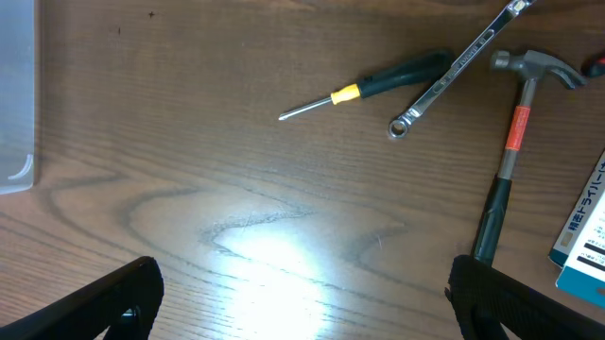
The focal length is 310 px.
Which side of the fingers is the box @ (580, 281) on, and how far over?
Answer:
Probably 209 mm to the right.
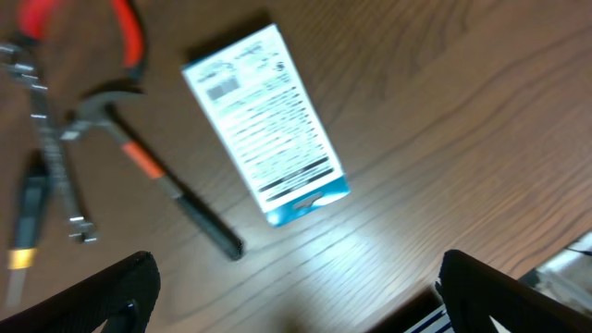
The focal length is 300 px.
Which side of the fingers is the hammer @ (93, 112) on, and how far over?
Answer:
Probably 156 mm to the left.
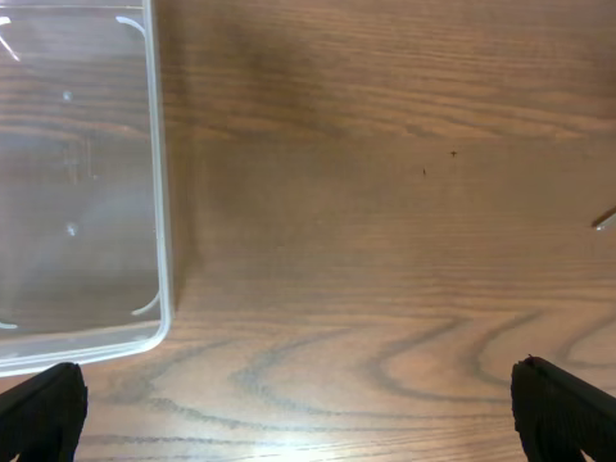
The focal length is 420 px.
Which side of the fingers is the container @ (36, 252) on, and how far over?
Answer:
Probably 230 mm to the left.
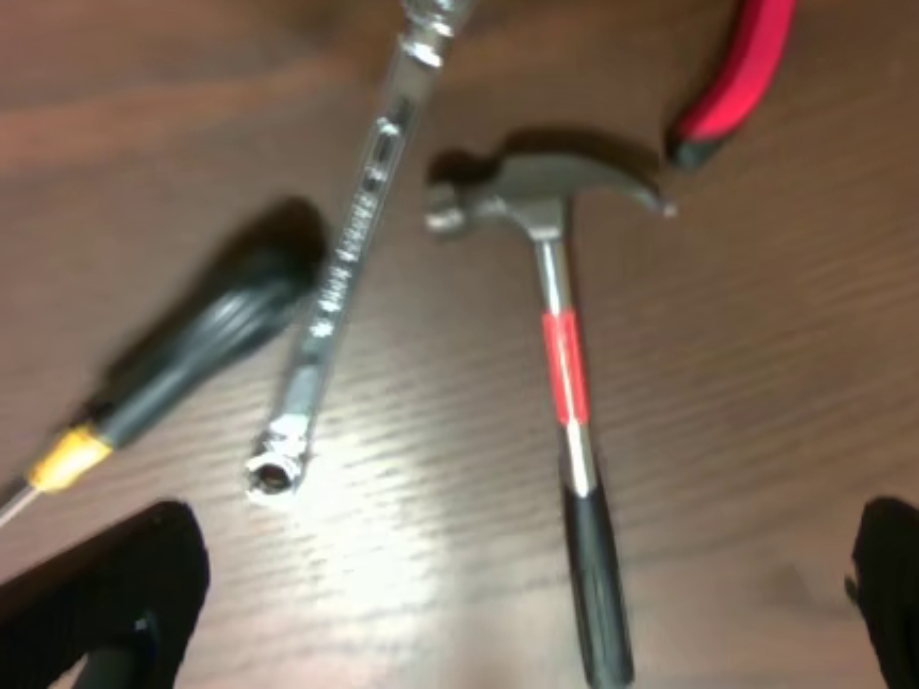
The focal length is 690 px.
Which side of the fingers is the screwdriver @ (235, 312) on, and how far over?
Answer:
Probably 74 mm to the left.
